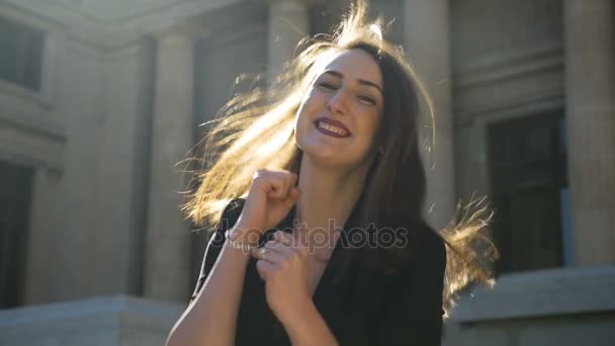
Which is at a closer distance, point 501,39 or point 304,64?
point 304,64

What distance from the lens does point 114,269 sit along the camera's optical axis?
2586 centimetres

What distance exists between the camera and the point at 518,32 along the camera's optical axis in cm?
2227

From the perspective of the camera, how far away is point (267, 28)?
25078 mm

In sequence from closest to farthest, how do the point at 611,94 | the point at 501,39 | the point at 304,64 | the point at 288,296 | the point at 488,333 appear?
the point at 288,296
the point at 304,64
the point at 488,333
the point at 611,94
the point at 501,39

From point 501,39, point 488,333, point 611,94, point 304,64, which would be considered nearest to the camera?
point 304,64

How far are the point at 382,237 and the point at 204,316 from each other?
0.53 metres

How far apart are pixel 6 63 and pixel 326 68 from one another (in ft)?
79.1

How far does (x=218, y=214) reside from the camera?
10.2 ft

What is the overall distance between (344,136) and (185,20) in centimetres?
2290

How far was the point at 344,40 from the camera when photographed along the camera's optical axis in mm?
3068

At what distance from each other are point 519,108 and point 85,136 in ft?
41.0

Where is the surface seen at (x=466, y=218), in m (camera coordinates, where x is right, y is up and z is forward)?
(0.60, -0.17, 3.54)

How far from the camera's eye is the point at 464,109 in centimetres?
2311

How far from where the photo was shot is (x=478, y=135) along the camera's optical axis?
2277cm

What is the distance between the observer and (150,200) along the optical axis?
2497cm

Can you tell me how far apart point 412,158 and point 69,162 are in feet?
81.7

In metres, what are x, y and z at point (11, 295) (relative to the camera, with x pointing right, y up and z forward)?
(-7.87, -3.27, 25.02)

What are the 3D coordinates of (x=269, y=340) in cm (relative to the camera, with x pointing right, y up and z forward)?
(-11, -47, 262)

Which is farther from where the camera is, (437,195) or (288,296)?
(437,195)

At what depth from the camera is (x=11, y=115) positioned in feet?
82.4

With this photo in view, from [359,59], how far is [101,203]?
80.7 feet

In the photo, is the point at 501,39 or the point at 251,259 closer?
the point at 251,259
